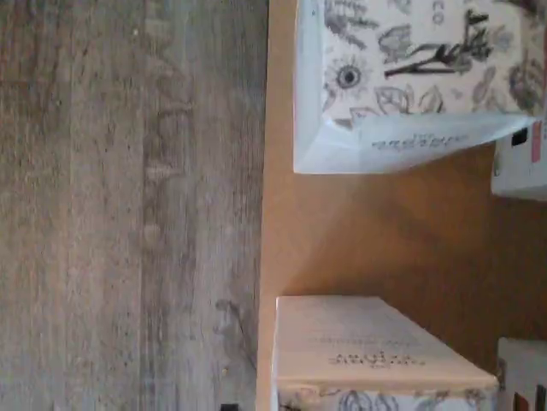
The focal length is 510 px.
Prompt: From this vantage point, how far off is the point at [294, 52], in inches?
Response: 12.9 inches.

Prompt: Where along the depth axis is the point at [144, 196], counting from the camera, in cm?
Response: Roughly 39.6 centimetres from the viewpoint.

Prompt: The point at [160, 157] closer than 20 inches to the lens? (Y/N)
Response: Y

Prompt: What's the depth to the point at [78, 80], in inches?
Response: It's 15.5 inches away.

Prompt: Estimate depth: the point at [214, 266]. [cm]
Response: Its depth is about 39.9 centimetres.

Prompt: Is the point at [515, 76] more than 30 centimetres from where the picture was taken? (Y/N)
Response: N

